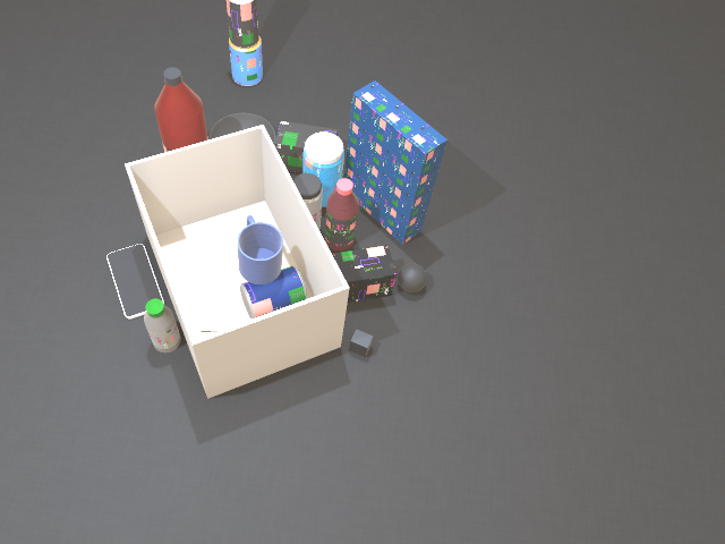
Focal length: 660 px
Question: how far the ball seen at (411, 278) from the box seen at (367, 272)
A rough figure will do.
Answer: 0.1 m

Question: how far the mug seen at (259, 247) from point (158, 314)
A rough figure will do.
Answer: 0.2 m

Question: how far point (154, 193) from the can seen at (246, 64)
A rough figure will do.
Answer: 0.5 m

